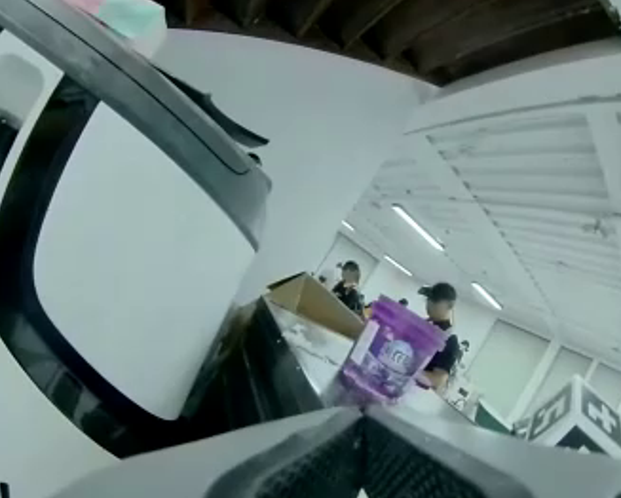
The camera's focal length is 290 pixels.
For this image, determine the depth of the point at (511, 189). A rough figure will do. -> about 230 centimetres
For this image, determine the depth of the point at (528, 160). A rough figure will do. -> about 185 centimetres
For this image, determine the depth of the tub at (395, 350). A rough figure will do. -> about 47 centimetres
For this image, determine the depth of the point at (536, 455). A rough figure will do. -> about 5 centimetres
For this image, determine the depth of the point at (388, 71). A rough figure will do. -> about 163 centimetres
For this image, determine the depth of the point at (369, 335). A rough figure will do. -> about 51 centimetres
